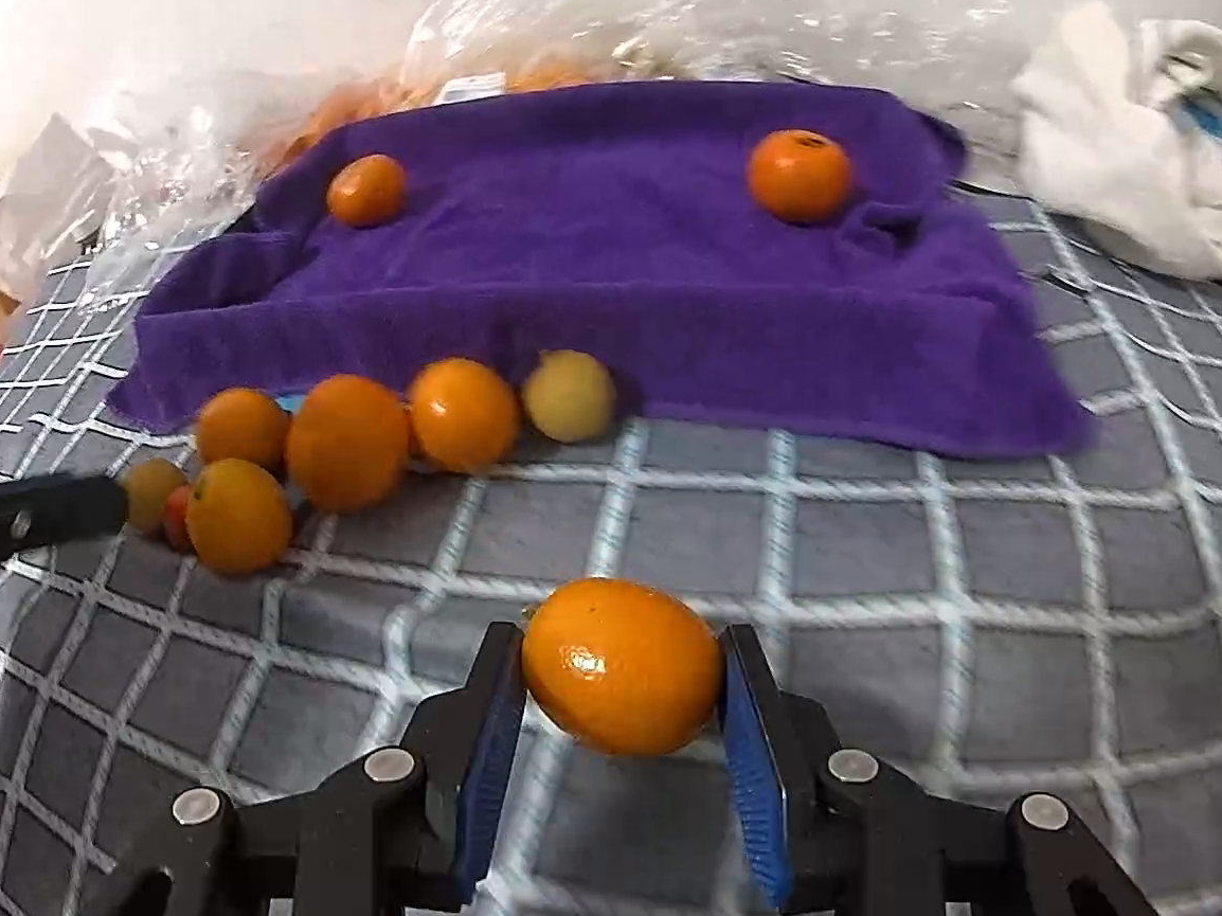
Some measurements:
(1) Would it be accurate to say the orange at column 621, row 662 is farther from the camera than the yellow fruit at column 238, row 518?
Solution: no
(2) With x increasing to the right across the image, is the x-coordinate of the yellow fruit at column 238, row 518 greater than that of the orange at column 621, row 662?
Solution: no
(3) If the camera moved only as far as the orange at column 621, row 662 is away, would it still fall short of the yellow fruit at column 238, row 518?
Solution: yes
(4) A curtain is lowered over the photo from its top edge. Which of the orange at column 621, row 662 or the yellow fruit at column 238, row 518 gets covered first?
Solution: the yellow fruit
